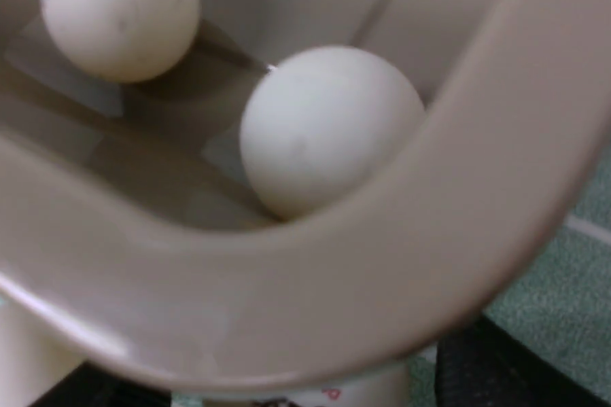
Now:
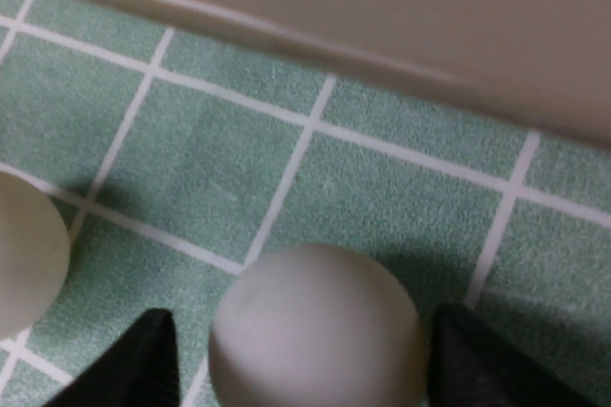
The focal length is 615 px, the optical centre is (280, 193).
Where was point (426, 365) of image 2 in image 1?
on the gripper
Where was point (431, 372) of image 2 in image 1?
on the gripper
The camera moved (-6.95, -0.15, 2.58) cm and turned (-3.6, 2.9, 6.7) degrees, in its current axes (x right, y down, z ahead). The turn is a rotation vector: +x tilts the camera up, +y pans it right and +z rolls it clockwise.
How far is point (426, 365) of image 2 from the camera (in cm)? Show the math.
In image 1: it moves with the camera, so can't triangulate
Depth by eye: about 10.6 cm
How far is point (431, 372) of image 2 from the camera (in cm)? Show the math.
In image 1: it moves with the camera, so can't triangulate
Depth by eye: about 10.5 cm
